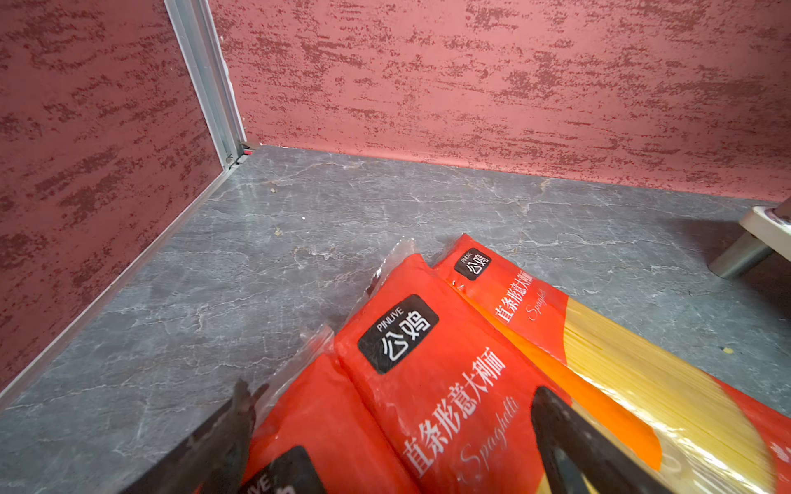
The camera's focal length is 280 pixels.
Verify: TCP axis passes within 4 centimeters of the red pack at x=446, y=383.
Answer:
Yep
